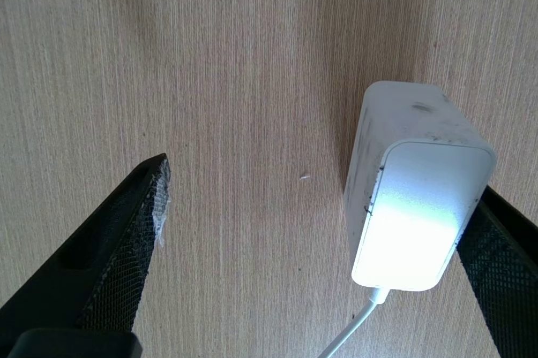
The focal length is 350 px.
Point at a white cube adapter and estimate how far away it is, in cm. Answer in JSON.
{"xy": [423, 158], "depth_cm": 8.7}
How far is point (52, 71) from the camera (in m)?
0.141
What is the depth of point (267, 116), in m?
0.140
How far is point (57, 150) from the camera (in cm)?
14.8
